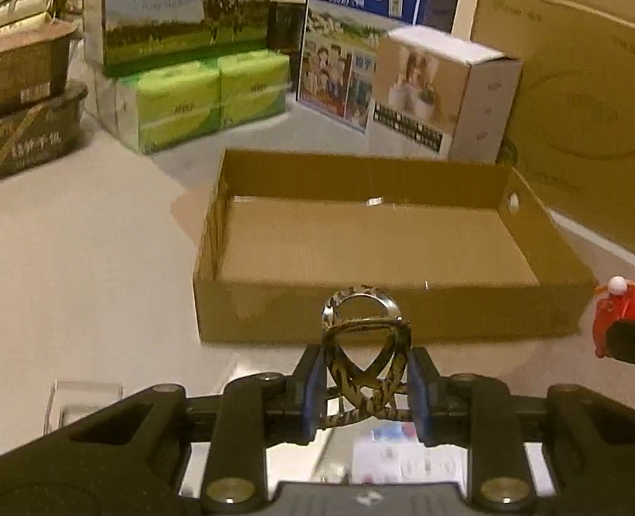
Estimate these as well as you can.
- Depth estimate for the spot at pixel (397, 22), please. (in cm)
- 57.0 cm
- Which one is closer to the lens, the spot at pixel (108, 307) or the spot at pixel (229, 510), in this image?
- the spot at pixel (229, 510)
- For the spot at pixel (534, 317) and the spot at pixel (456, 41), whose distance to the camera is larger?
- the spot at pixel (456, 41)
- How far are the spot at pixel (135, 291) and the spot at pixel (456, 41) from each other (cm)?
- 44.5 cm
